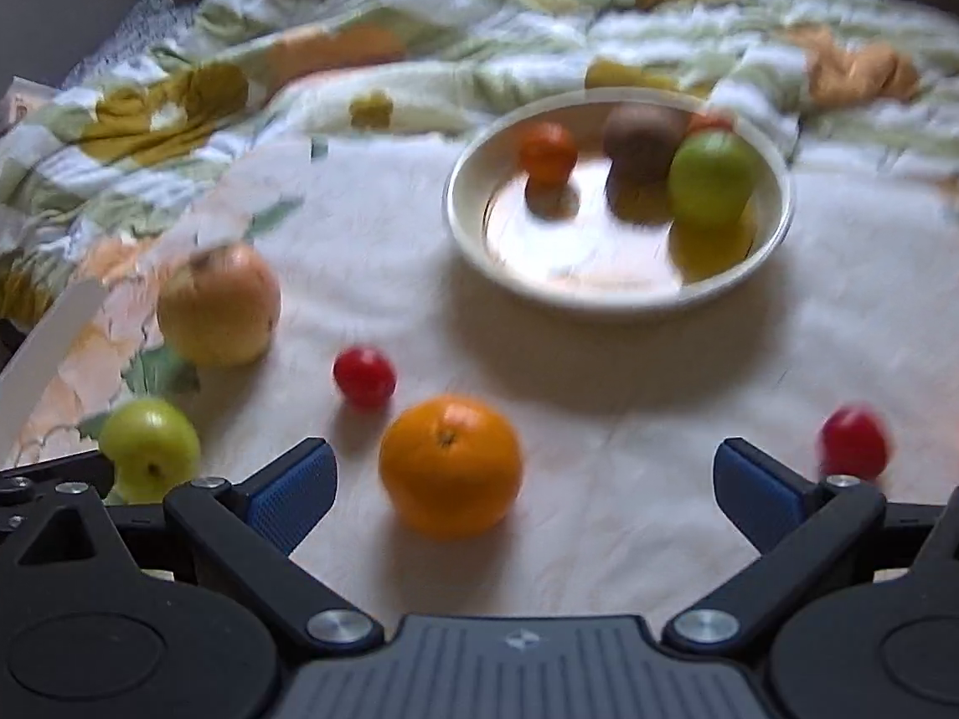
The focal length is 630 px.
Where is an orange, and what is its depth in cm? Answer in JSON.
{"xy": [449, 464], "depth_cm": 22.1}
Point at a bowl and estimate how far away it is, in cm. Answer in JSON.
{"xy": [602, 245], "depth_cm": 34.4}
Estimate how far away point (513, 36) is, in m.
0.912
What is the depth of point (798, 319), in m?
0.298
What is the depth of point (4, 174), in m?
0.752
